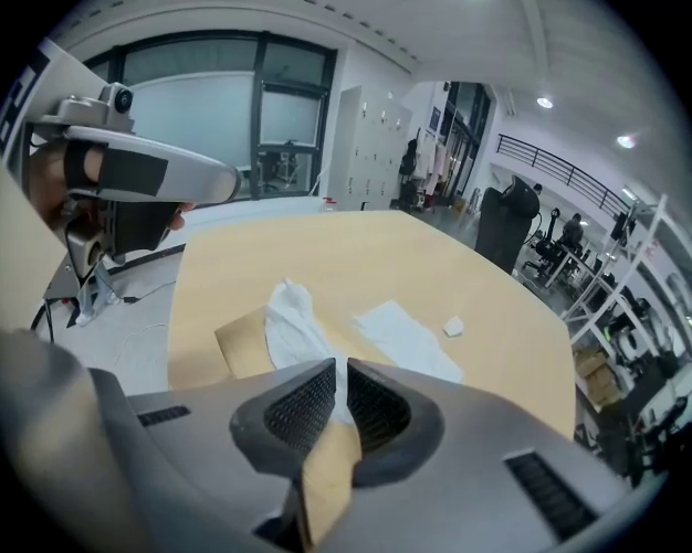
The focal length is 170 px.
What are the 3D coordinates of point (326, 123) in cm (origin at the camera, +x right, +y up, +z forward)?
(-23.9, 198.1, 170.4)

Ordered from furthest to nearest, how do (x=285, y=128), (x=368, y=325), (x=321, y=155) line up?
(x=321, y=155) > (x=285, y=128) > (x=368, y=325)

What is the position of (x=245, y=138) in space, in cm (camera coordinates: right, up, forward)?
(-115.3, 161.5, 144.0)

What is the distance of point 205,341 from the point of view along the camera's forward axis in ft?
0.620

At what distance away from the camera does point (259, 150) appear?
5.120 feet

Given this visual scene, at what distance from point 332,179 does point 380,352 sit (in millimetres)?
2207

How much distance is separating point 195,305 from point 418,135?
128.45 inches

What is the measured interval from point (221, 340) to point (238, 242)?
30.5 cm

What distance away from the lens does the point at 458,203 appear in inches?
175.92

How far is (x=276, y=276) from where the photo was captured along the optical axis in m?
0.324

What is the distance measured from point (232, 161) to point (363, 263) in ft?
7.274

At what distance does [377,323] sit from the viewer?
0.871ft

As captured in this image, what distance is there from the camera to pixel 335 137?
1667mm

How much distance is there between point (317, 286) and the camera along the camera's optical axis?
0.318m

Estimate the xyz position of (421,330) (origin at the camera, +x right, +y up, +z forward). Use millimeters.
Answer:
(129, -92, 264)

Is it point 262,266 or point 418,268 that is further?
point 418,268

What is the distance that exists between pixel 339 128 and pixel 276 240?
1.972 metres

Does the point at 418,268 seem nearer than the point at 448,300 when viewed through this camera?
No

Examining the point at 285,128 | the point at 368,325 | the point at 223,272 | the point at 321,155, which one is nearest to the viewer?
the point at 368,325

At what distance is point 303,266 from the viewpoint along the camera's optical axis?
0.362 metres

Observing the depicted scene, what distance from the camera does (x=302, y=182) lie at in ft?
7.436

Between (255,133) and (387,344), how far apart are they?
2.338 meters

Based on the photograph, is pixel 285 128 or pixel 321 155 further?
pixel 321 155
